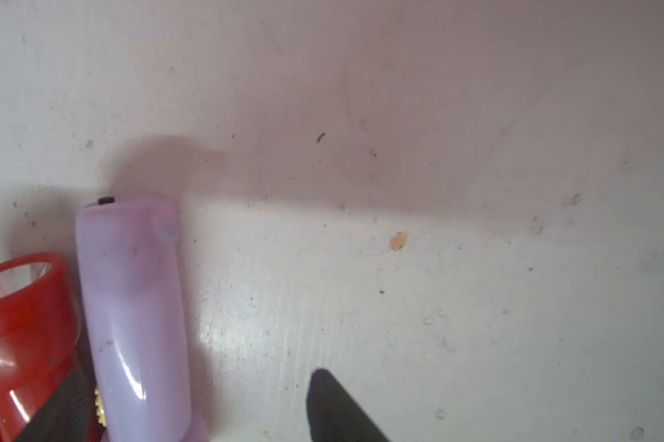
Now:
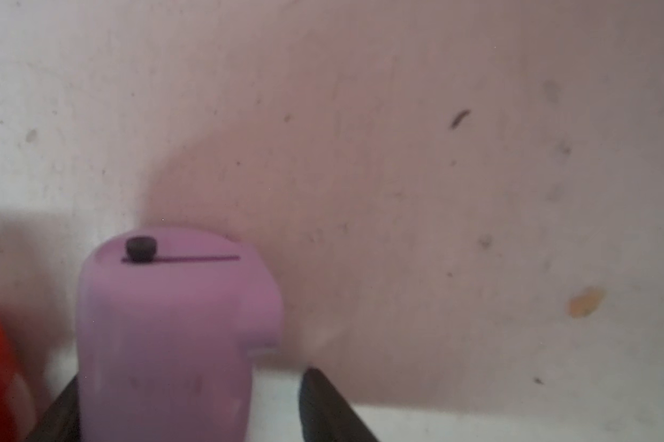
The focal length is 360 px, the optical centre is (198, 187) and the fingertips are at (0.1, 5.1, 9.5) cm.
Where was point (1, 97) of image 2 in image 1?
[74, 121]
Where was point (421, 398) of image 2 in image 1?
[318, 309]
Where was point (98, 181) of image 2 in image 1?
[126, 171]
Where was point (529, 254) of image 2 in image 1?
[365, 212]
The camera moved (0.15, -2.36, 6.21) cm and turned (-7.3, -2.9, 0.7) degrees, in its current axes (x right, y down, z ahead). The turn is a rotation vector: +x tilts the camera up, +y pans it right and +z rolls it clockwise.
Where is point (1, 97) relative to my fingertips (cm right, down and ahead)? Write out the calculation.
Match in image 1: (74, 121)
Lens distortion: small
Without the rotation = (74, 121) rotated by (7.3, 2.9, -0.7) degrees = (89, 75)
Parallax in x = 89 - 1 = 88 px
Pixels from centre = 89 - 198 = -109 px
Depth = (focal length * move right - pixels from centre * move ahead) / parallax = (360 * 0.15 - (-109) * 6.21) / 88 = (54 - (-676.89)) / 88 = 730.89 / 88 = 8.3 cm
Right of the camera: about -4.5 cm
Down from the camera: about -1.9 cm
From the fingertips = (right, down, depth) - fingertips = (-4.5, -1.9, 8.3) - (0.1, 5.1, 9.5) = (-4.6, -7.0, -1.2) cm
Would the fingertips close on that exact spot? no
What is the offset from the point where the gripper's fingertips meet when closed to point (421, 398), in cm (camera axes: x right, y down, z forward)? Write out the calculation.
Match in image 1: (318, 309)
Lens distortion: small
Without the rotation = (318, 309) rotated by (7.3, 2.9, -0.7) degrees = (335, 260)
Parallax in y = 260 - 398 = -138 px
Pixels from centre = 260 - 187 = 73 px
Depth = (focal length * move down - pixels from centre * move ahead) / parallax = (360 * (-2.36) - 73 * 6.21) / (-138) = (-849.6 - 453.33) / (-138) = -1302.93 / (-138) = 9.4 cm
Right of the camera: about 5.9 cm
Down from the camera: about 5.2 cm
From the fingertips = (right, down, depth) - fingertips = (5.9, 5.2, 9.4) - (0.1, 5.1, 9.5) = (5.8, 0.1, -0.1) cm
Would the fingertips close on that exact spot? no
